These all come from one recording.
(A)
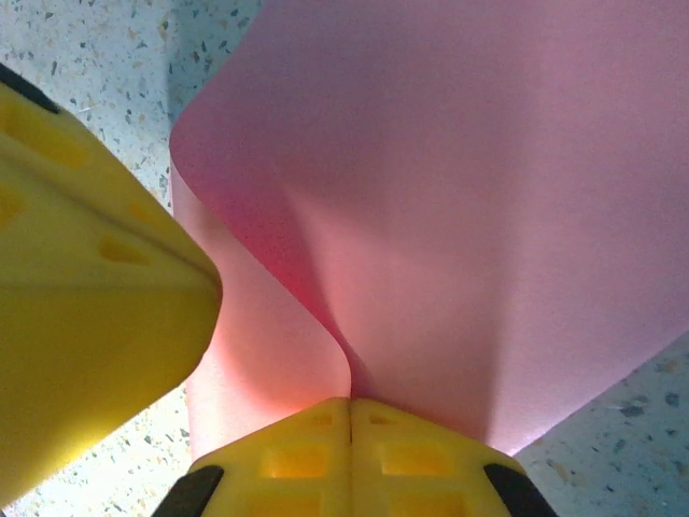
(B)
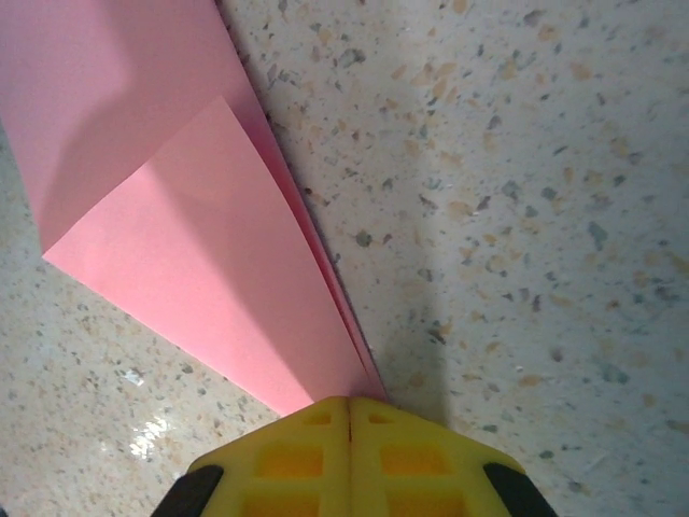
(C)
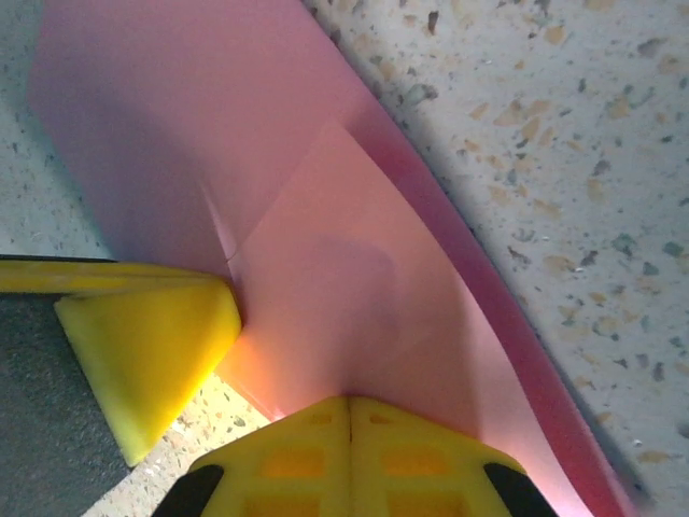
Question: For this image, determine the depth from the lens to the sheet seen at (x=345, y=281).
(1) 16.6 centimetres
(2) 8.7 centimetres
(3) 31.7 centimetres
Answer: (2) 8.7 centimetres

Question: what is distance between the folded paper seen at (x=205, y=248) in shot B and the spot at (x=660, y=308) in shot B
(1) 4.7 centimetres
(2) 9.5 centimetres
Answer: (2) 9.5 centimetres

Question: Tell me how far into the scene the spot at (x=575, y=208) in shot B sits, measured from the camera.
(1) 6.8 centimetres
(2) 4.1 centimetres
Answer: (1) 6.8 centimetres

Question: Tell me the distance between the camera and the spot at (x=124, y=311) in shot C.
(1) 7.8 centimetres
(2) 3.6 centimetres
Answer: (1) 7.8 centimetres

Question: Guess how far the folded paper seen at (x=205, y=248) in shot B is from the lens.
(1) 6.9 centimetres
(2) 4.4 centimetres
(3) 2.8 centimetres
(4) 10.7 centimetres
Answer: (4) 10.7 centimetres

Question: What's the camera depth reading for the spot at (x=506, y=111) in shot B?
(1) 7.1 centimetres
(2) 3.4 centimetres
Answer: (1) 7.1 centimetres

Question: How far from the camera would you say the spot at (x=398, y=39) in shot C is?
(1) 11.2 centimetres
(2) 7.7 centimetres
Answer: (2) 7.7 centimetres

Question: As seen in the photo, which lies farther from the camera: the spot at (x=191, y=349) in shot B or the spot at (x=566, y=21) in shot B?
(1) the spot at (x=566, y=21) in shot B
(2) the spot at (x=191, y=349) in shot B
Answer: (2) the spot at (x=191, y=349) in shot B

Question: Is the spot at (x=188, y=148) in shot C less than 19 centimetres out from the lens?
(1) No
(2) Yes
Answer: (2) Yes

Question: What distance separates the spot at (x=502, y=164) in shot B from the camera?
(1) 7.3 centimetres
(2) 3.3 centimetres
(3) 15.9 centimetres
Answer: (1) 7.3 centimetres

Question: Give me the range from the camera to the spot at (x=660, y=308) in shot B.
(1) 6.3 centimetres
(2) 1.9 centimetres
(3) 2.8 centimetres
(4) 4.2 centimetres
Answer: (1) 6.3 centimetres

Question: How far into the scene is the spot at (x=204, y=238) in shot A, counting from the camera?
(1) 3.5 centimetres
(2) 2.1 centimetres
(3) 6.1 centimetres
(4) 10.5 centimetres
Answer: (4) 10.5 centimetres

